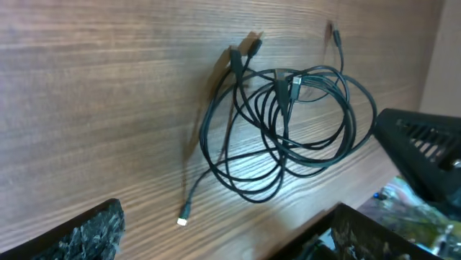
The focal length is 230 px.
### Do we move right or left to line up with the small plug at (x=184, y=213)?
For the small plug at (x=184, y=213), it's left.

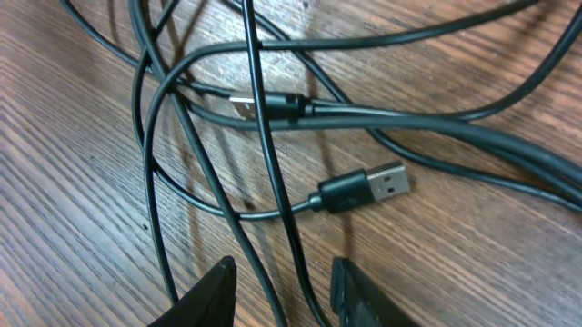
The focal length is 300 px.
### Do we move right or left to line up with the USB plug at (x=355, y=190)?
For the USB plug at (x=355, y=190), it's right.

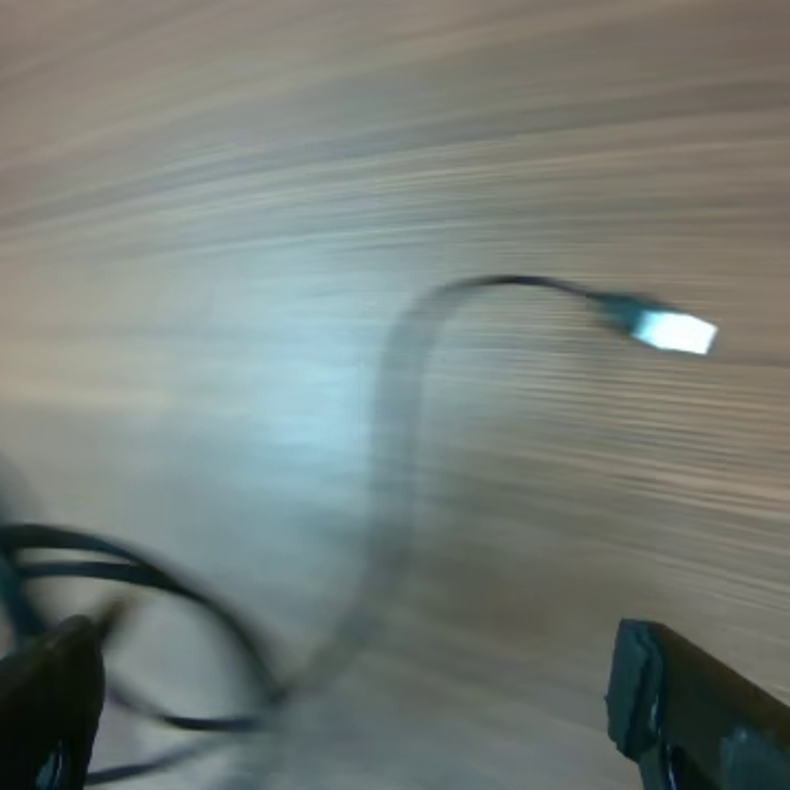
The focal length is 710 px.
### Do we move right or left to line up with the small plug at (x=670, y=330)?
For the small plug at (x=670, y=330), it's right.

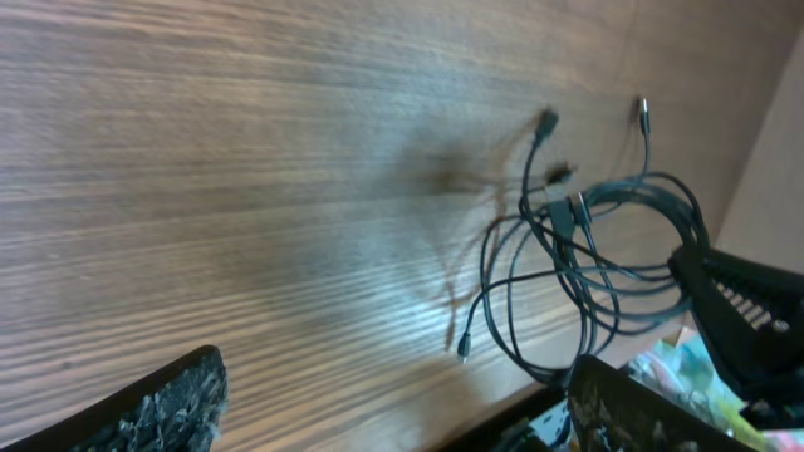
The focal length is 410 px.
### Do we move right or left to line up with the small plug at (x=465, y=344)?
For the small plug at (x=465, y=344), it's right.

